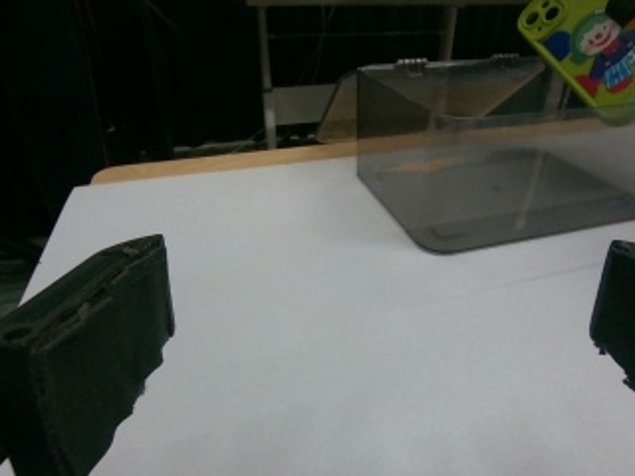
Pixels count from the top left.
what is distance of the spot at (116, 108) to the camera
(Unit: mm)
1610 mm
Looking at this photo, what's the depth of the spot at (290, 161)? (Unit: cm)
46.4 cm
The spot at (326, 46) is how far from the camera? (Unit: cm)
172.0 cm
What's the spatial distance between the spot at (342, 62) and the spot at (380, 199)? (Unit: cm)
156.2 cm
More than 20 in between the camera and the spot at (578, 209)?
no
